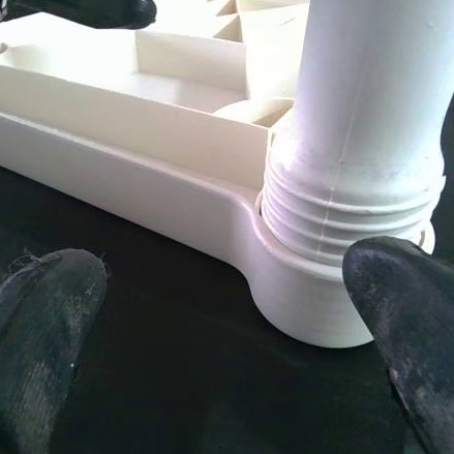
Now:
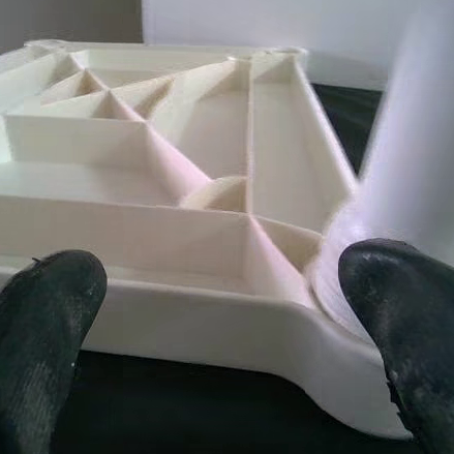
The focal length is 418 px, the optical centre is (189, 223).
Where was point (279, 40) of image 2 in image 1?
out of view
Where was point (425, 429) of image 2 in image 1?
on the gripper
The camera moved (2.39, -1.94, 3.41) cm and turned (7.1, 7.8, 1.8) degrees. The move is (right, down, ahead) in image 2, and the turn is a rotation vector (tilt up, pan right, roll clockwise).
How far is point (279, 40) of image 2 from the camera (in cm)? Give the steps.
Match in image 1: out of view, so can't triangulate
Depth ≈ 50.4 cm
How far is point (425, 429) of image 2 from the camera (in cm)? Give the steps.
Match in image 1: it moves with the camera, so can't triangulate
Depth ≈ 6.9 cm
